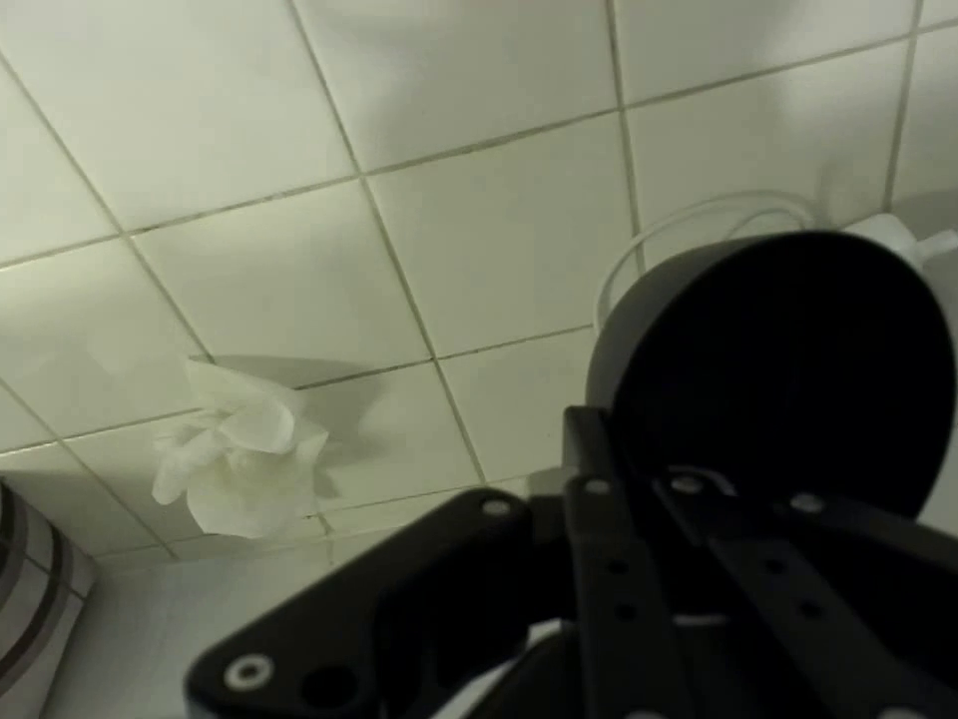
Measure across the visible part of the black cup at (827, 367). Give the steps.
Actual span: about 8.2 cm
Edges: (599, 334), (957, 386)
Span in pixels = sqrt((957 - 599)^2 + (386 - 334)^2) = 362 px
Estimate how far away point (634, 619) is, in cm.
8.7
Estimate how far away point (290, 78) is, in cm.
28.2
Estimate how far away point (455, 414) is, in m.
0.420
